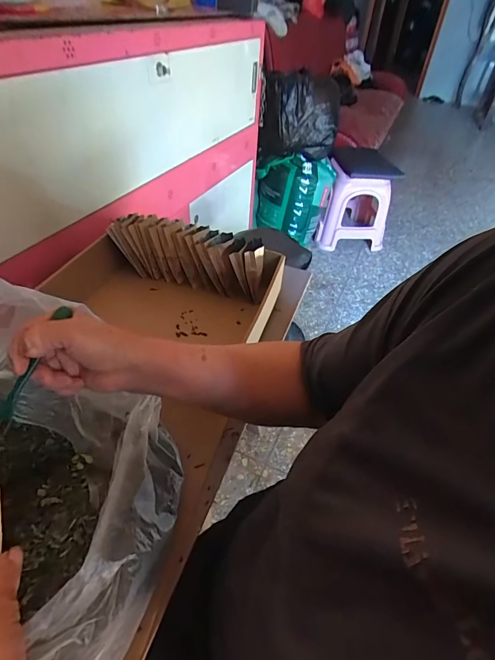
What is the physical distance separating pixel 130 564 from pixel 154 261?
51.7 centimetres

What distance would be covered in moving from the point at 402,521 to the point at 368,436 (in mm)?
50

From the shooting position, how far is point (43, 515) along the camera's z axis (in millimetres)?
306

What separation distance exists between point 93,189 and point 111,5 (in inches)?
19.14

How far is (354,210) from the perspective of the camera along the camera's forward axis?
2.088 meters

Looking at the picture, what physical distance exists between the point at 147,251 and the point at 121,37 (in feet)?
1.324

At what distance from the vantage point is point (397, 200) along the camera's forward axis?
248.8cm

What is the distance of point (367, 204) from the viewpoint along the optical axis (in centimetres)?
214.7

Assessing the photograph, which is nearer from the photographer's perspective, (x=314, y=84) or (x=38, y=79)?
(x=38, y=79)

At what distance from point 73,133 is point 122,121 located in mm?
129

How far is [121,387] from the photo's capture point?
0.346 metres

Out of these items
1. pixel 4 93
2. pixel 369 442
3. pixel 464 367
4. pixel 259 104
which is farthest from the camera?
pixel 259 104

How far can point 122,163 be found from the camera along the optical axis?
1.003m

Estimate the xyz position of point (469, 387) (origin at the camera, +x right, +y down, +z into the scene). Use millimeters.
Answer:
(111, 29, 183)

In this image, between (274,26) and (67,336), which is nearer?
(67,336)

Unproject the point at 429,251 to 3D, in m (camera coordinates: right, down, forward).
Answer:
(1.006, -0.431, 2.019)

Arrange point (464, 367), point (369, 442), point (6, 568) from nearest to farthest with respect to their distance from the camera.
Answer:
point (464, 367)
point (369, 442)
point (6, 568)

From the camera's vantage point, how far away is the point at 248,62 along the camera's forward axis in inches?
48.38

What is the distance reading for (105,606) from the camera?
26.8 cm

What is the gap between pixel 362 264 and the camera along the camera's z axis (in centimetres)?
184.1

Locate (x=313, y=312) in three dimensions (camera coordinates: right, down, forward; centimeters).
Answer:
(27.6, -7.3, 152.9)

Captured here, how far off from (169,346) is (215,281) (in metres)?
0.303

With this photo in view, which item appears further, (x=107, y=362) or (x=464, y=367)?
(x=107, y=362)
